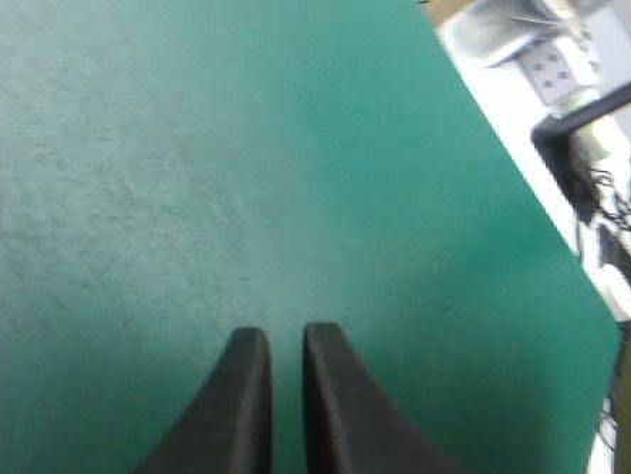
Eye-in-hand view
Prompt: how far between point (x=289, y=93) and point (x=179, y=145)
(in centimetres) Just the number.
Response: 12.9

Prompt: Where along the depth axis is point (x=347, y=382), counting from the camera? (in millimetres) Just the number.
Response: 96

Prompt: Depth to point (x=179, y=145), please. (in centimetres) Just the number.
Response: 36.7

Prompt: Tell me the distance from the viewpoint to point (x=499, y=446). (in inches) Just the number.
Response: 18.9

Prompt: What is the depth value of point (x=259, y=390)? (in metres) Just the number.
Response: 0.097

